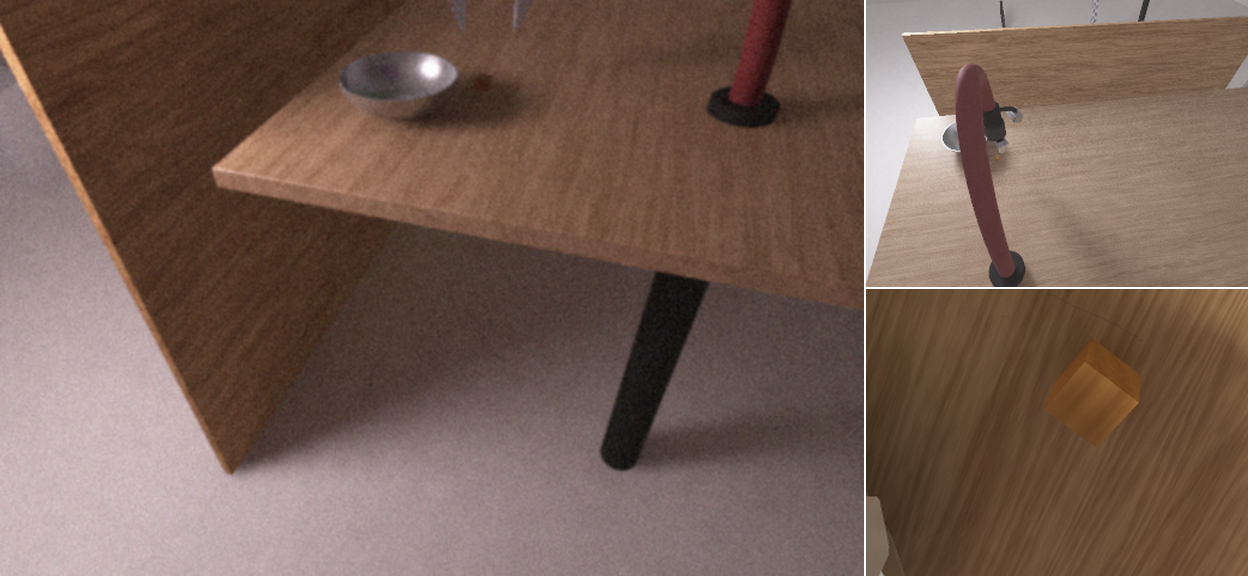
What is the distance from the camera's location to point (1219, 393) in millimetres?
188

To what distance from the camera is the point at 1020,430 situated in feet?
0.669

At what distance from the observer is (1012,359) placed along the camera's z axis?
0.193 m

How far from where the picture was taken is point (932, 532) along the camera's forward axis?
22.8 centimetres

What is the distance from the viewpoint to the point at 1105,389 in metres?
0.172

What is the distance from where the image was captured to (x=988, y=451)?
209 millimetres
